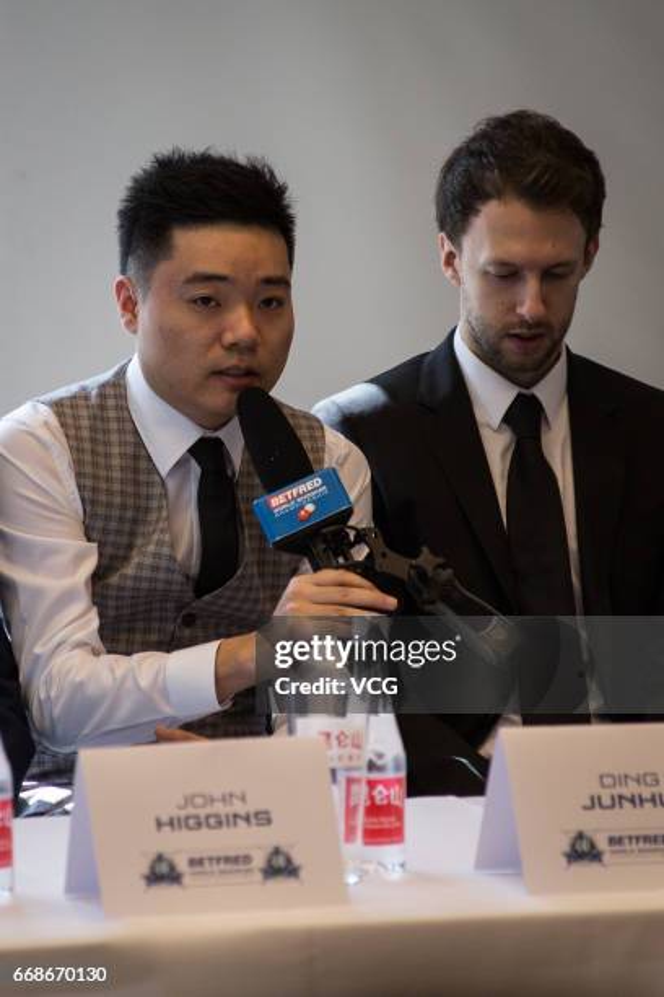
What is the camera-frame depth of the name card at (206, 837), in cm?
335.6
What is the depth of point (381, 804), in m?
3.427
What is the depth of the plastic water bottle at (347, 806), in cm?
343.5
